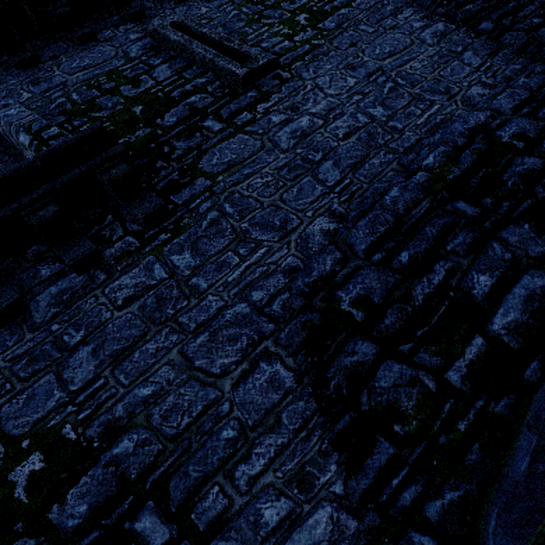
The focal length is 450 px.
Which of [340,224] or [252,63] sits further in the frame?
[252,63]

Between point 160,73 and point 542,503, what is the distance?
7.53 metres

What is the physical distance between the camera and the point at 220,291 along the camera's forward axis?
15.7 ft

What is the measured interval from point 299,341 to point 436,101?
4.35 meters

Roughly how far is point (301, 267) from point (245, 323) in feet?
2.84

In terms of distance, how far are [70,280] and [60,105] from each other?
339cm

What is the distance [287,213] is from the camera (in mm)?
5337

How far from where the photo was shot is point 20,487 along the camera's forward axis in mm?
3872

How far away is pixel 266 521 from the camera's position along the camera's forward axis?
3.41 m

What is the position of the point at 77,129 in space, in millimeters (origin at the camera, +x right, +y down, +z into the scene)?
(-2649, -1979, 6783)

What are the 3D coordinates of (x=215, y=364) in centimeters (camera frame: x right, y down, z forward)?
(-50, 86, 428)

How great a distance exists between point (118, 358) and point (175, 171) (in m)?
2.63

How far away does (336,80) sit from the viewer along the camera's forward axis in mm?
6905

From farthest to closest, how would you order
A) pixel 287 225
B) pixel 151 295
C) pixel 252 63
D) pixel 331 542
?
pixel 252 63 → pixel 287 225 → pixel 151 295 → pixel 331 542

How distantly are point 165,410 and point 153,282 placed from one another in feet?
4.72

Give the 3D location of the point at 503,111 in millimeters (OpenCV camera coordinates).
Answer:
(2981, -2074, 5442)

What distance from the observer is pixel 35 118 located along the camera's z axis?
669 cm

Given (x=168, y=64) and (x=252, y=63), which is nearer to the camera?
(x=252, y=63)

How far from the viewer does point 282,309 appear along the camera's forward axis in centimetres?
454

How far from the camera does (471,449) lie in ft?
10.5

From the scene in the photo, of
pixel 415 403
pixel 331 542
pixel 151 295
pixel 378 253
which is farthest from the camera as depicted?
pixel 151 295

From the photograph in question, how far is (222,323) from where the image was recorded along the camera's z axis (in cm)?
454

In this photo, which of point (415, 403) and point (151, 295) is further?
point (151, 295)
